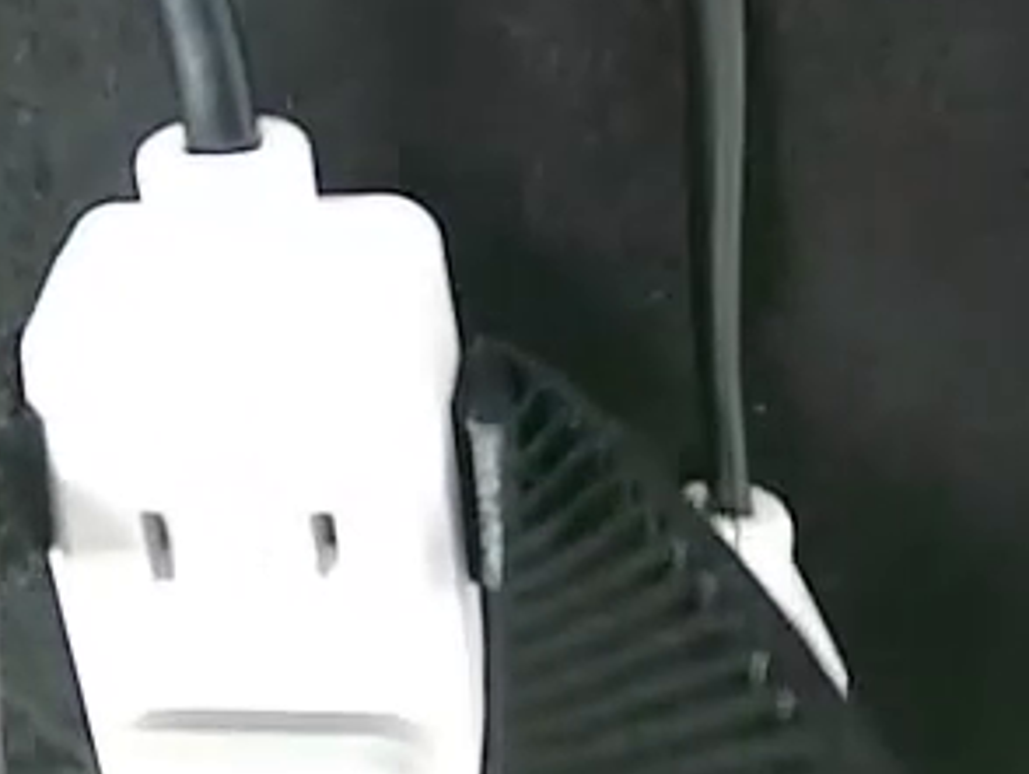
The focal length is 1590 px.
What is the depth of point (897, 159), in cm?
13.4
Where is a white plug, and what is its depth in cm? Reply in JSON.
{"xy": [239, 337], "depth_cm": 11.0}
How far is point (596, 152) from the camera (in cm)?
13.4
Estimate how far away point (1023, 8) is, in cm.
13.0
